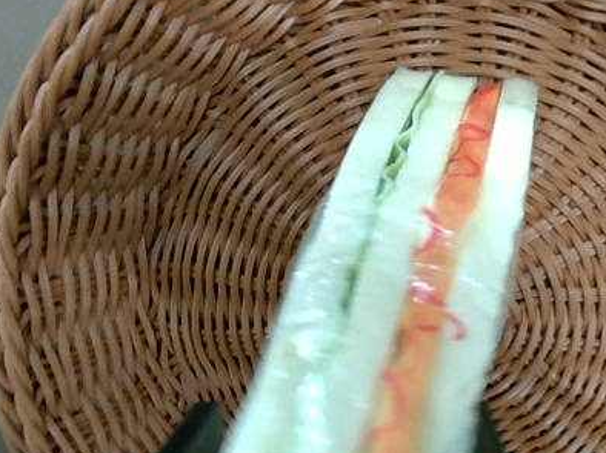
relative position of the basket located at 125,168 wrt fingertips in gripper coords Answer: Left by 7.6 cm, then up by 6.8 cm, then forward by 4.9 cm
Which way is the sandwich located at 416,306 from the fingertips, left or right, and how far? Answer: Right by 1.9 cm
Give the up/down error between the gripper's forward axis and the sandwich located at 416,306, measured in the wrist camera view. Answer: Up by 3.8 cm
